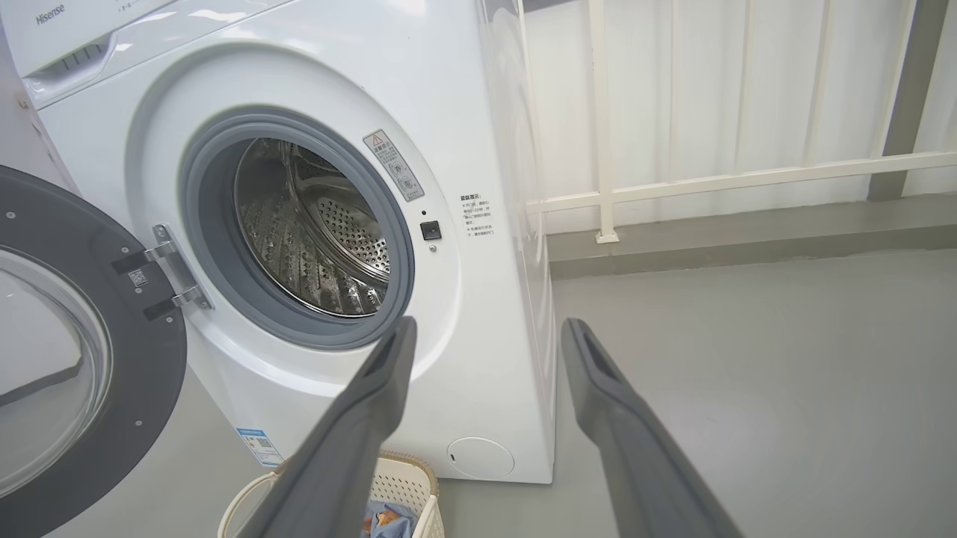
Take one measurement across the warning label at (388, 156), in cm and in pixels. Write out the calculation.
Real span: about 7.9 cm
Endpoints: (372, 134), (417, 197)
Apparent span = sqrt((417 - 372)^2 + (197 - 134)^2) = 77 px
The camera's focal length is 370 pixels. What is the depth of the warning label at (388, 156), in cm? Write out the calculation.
Depth = focal length * real span / apparent span = 370 * 7.9 / 77 = 38.0 cm
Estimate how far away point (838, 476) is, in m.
0.49
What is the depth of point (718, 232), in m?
1.12
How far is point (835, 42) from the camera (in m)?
0.86
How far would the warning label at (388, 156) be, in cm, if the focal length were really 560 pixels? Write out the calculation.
Depth = focal length * real span / apparent span = 560 * 7.9 / 77 = 57.5 cm
